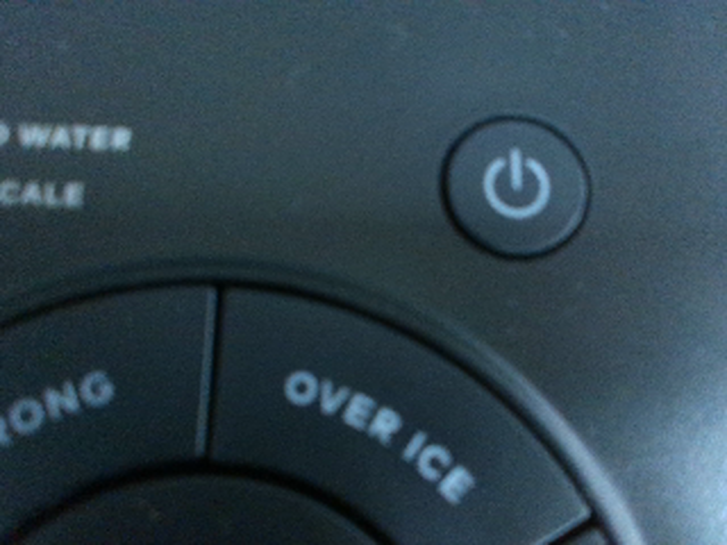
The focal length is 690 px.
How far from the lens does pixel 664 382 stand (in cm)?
5.5

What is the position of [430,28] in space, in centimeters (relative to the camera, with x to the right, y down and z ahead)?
(0.5, -2.1, 6.0)

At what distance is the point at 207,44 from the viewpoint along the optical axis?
5.8cm

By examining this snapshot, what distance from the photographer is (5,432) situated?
0.049 meters

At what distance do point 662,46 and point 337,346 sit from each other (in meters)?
0.039

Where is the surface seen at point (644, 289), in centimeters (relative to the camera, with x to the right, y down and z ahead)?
(2.2, 0.1, 5.7)

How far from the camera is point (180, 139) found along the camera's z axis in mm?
56

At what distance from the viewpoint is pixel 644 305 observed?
5.7cm

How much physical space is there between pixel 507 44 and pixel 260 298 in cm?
3.1

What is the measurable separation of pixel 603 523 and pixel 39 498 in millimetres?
41

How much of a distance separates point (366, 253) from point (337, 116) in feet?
0.039

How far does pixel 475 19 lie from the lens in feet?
0.199

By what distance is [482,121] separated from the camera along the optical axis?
59 millimetres

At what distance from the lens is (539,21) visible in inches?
2.41

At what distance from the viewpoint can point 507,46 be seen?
2.38 inches

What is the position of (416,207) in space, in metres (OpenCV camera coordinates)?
(0.003, -0.005, 0.057)
